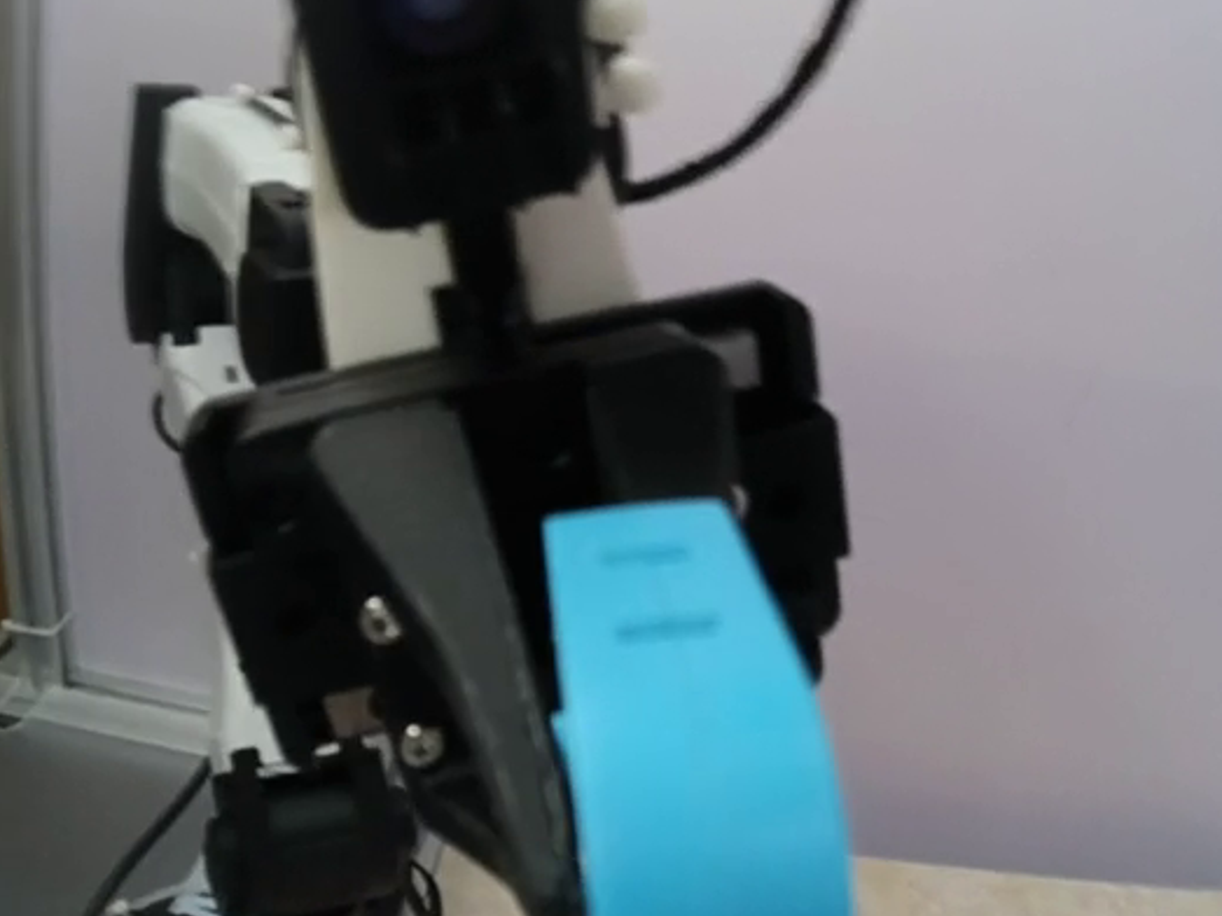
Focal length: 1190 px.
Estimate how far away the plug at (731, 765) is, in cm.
7.4
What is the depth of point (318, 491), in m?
0.151
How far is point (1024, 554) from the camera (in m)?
0.691
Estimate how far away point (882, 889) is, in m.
0.691
